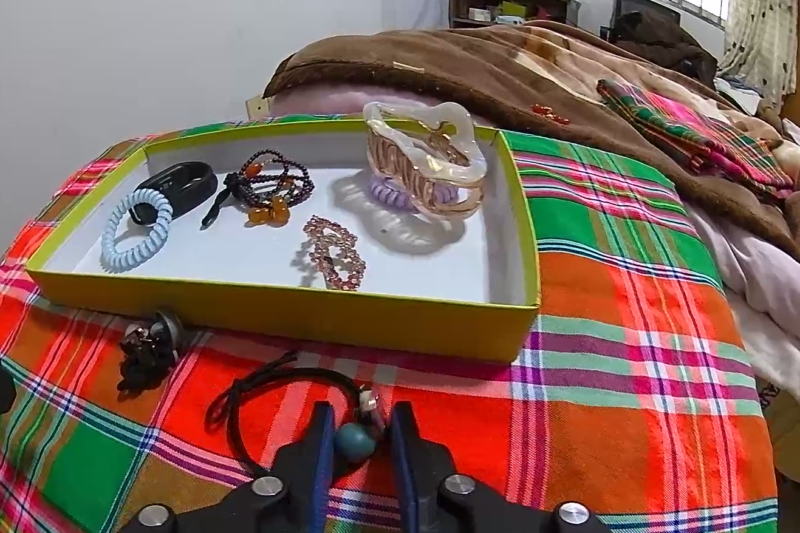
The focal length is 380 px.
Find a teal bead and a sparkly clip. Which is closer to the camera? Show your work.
Teal bead: at (356, 441), depth ~ 11.5 cm
Sparkly clip: at (335, 253), depth ~ 18.0 cm
Comparison: 11.5 < 18.0
Answer: teal bead
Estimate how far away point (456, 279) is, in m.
0.165
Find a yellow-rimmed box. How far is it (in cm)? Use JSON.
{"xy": [301, 311], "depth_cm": 13.3}
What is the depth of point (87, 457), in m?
0.124
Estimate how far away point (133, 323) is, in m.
0.169
